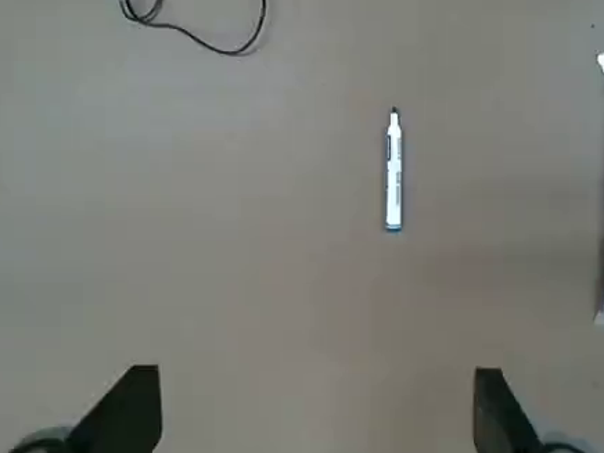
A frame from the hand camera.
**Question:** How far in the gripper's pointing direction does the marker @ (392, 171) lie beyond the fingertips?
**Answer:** 445 mm

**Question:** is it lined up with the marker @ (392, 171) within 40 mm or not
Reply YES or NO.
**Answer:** NO

